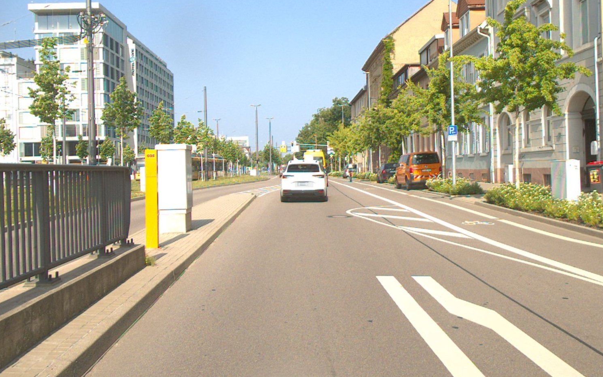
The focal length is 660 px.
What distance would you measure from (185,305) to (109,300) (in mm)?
909

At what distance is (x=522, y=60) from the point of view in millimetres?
20464

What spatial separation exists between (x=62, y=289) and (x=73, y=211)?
1069mm

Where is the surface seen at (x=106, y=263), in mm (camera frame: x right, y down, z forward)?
(-2161, 788, 7307)

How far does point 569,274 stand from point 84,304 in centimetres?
716

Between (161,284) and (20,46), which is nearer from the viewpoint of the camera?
(161,284)

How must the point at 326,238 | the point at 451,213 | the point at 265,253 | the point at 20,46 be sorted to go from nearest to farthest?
the point at 265,253
the point at 326,238
the point at 451,213
the point at 20,46

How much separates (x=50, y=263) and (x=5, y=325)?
132cm

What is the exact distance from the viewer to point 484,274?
9.66 m

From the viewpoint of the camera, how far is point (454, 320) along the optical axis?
22.4 ft

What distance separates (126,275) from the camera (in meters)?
7.69

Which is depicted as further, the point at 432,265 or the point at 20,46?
the point at 20,46

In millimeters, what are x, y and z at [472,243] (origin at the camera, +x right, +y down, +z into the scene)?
(3414, 1038, 13128)

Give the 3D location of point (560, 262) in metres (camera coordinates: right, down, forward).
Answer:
(4.21, 1.14, 10.68)

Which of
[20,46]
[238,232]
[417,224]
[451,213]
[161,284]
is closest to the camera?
[161,284]

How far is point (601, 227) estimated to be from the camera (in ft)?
48.2

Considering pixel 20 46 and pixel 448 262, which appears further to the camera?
pixel 20 46

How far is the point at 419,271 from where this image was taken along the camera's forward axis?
9768 mm

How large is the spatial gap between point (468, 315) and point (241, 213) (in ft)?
44.1

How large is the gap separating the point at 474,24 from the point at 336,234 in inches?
1249

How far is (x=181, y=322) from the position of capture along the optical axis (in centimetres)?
668

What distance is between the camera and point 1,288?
4829mm

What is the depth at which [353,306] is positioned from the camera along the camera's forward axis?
7456 mm
